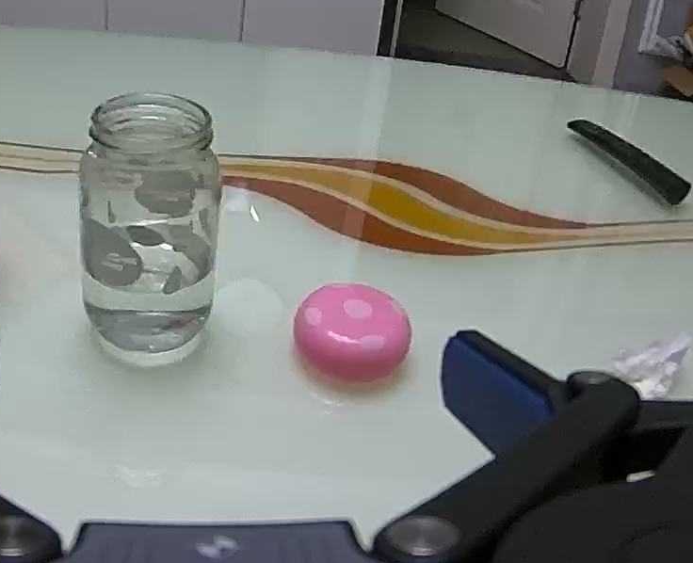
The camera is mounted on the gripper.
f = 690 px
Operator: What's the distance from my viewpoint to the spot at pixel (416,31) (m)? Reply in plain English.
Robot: From where the picture was taken, the spot at pixel (416,31) is about 2.714 meters away.
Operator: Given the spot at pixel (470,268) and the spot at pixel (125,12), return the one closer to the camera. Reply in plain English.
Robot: Of the spot at pixel (470,268) and the spot at pixel (125,12), the camera is closer to the spot at pixel (470,268).
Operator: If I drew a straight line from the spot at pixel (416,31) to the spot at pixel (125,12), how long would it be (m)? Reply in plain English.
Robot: Between the spot at pixel (416,31) and the spot at pixel (125,12), the distance is 1.362 meters.
